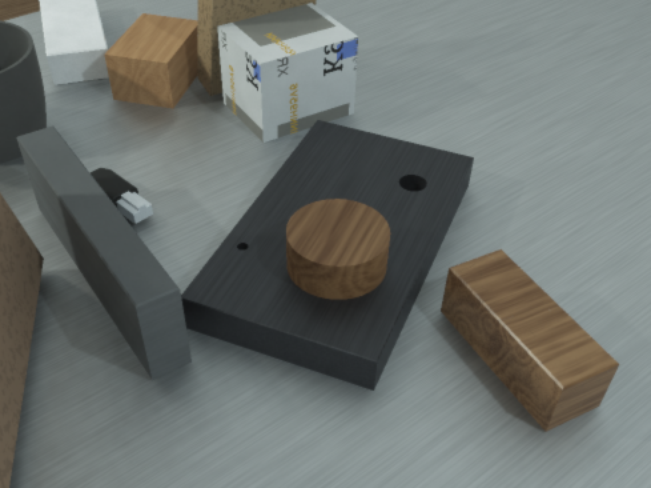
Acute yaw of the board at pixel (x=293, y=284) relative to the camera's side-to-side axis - 68°
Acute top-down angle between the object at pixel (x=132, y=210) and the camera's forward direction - 48°
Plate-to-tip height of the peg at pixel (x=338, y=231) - 2.0 centimetres
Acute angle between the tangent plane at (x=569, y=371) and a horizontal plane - 0°
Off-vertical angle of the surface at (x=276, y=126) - 0°
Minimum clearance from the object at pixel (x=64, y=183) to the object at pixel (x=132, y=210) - 0.7 centimetres
